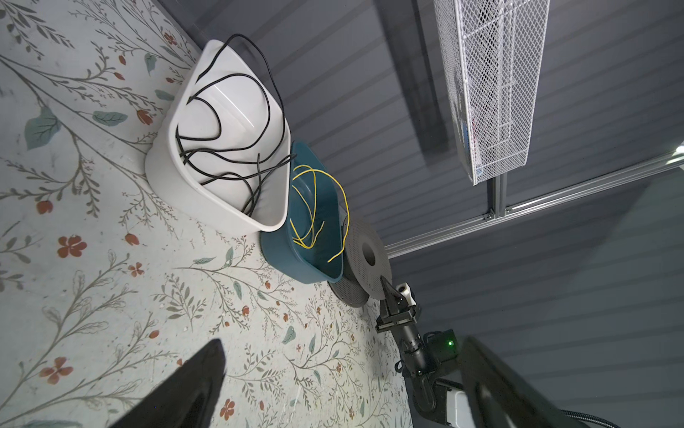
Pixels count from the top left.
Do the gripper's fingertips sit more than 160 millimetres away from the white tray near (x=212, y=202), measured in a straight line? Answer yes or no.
yes

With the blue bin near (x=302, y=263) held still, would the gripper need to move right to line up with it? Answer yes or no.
no

